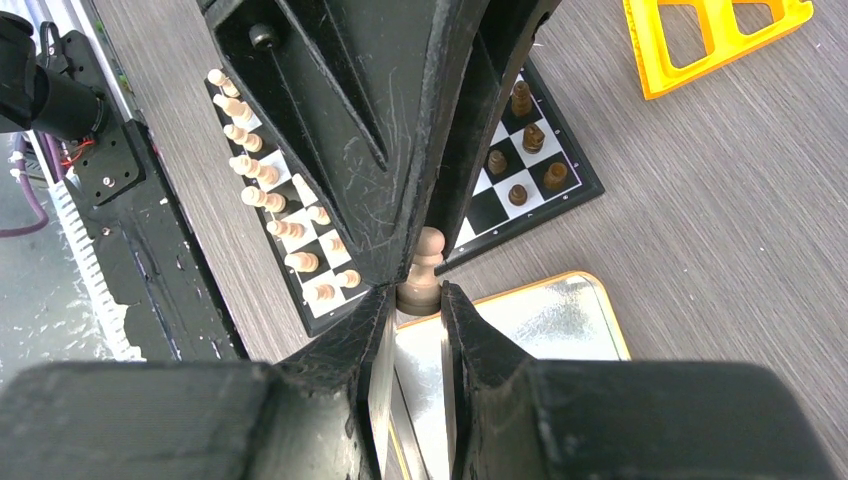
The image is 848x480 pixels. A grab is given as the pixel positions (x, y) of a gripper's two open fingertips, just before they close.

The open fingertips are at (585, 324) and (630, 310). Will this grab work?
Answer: Yes

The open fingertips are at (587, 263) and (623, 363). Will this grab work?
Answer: No

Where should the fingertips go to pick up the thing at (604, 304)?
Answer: [[588, 318], [622, 306]]

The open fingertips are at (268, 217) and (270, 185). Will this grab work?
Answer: Yes

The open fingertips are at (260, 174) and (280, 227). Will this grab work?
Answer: No

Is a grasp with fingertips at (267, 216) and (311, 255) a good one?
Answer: No

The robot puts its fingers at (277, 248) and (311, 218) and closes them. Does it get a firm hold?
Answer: Yes

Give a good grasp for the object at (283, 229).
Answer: [[286, 244], [297, 217]]

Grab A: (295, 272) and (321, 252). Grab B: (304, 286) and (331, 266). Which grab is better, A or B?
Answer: A

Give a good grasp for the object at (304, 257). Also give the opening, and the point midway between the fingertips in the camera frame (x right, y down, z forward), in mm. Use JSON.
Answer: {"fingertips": [[306, 283], [311, 242]], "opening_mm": 37, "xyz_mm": [-105, 19, 386]}

